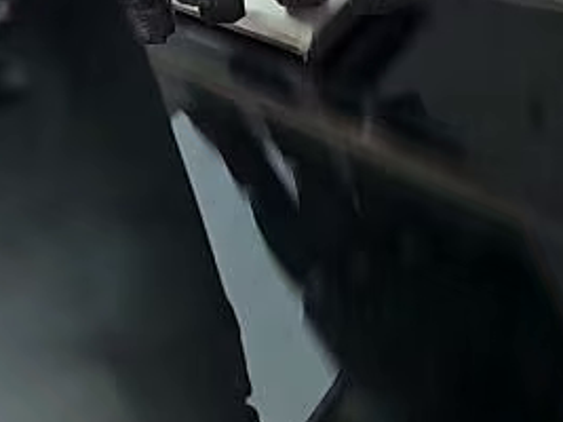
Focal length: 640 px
Operator: What distance separates point (62, 275) from the camera, in cm? Return JSON.
Robot: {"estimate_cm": 5.1}
Operator: From where this photo was taken, how far away is point (68, 195), in cm? Return JSON.
Robot: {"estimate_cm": 5.0}
Operator: Looking at this photo, what's the depth of point (49, 313), in cm? Return JSON.
Robot: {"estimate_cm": 5.1}
Operator: Distance of point (30, 182) from the lens, in cm? Return JSON.
Robot: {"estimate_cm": 4.9}
Operator: What's the depth to point (173, 317), in cm? Return JSON.
Robot: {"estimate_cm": 5.8}
Operator: Report the depth value at point (9, 119). Measure in cm. Return JSON.
Robot: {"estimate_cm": 4.7}
Operator: How far is point (224, 330) from me, looking through this camera, in cm? Return JSON.
Robot: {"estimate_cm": 6.6}
